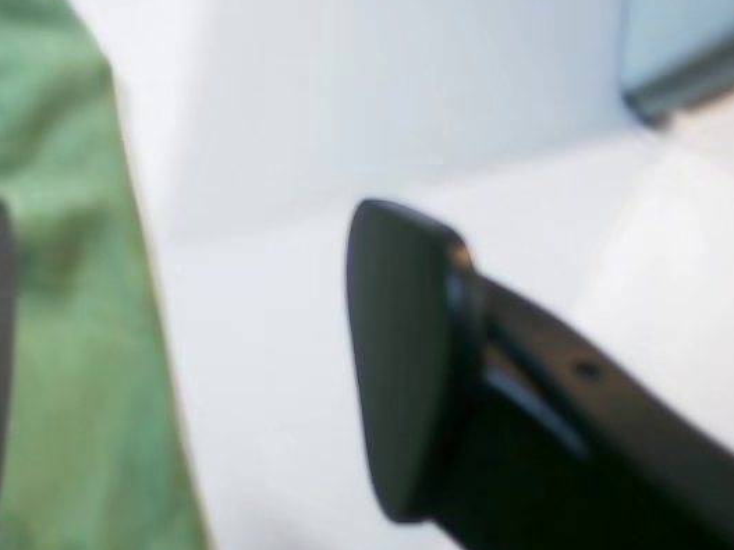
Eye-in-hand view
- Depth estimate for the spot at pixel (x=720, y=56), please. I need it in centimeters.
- 27.6 centimeters
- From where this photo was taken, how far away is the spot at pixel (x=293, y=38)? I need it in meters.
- 0.252 meters
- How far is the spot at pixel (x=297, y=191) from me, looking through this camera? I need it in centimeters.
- 24.2 centimeters
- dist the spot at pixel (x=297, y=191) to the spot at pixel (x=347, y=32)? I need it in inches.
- 2.3 inches
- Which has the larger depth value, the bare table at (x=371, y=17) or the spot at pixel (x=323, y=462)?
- The bare table at (x=371, y=17)
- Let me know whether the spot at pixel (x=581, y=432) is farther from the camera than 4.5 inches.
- No
